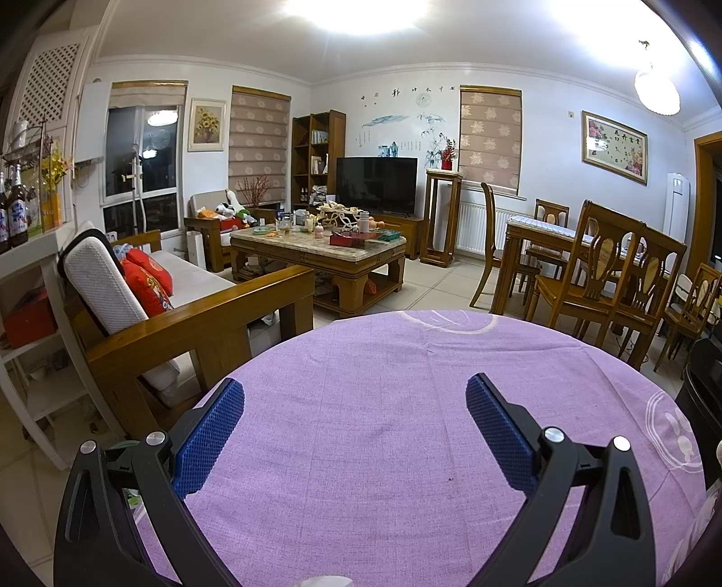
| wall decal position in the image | (396, 92) |
